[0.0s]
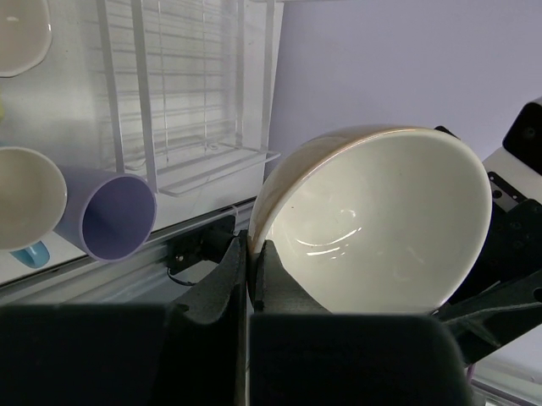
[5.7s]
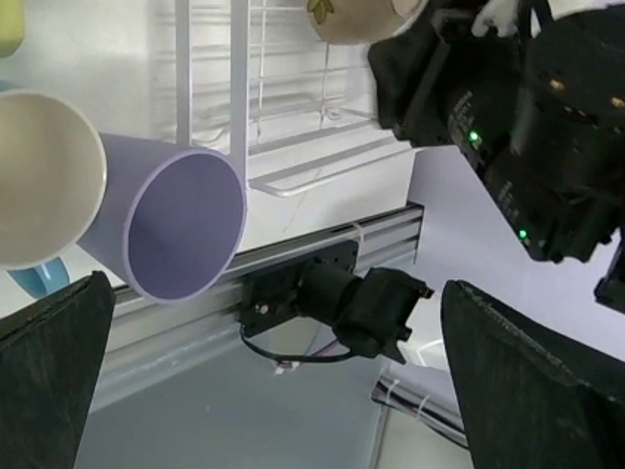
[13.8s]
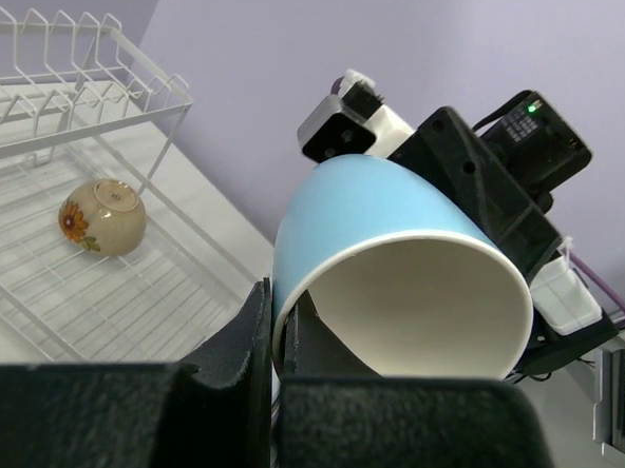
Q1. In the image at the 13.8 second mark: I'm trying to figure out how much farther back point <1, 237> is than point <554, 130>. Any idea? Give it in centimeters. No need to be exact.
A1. about 24 cm

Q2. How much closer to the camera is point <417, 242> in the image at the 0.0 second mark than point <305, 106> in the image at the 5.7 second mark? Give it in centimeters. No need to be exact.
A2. 39 cm

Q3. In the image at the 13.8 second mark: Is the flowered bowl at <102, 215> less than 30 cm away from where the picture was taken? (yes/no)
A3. no

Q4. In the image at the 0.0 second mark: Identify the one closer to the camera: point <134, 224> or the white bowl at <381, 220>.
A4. the white bowl at <381, 220>

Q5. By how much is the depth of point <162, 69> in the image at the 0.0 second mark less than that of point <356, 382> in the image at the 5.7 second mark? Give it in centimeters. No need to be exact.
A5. 40 cm

